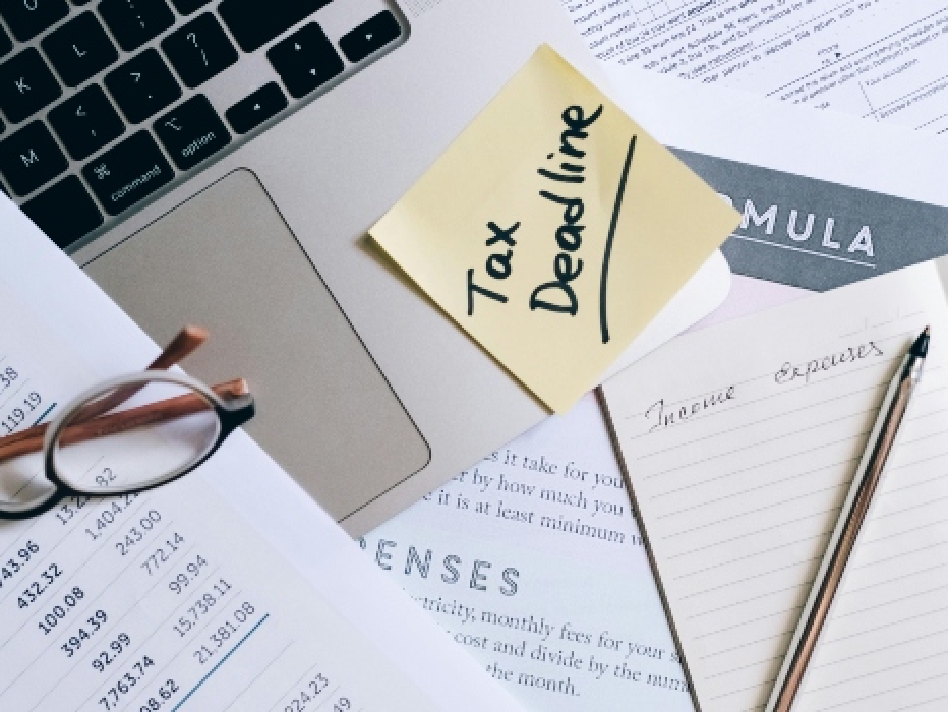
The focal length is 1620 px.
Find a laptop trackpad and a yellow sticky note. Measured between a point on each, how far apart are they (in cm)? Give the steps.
Laptop trackpad: pixel (269, 338), depth ≈ 45.3 cm
Yellow sticky note: pixel (554, 230), depth ≈ 46.6 cm
Offset across the image ≈ 8.6 cm
Depth offset = 46.6 − 45.3 = 1.3 cm
Total distance = √(offset across the image² + depth offset²) = √(8.6² + 1.3²) = 8.7 cm
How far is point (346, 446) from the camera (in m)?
0.456
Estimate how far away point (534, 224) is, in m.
0.466
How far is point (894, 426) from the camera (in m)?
0.475
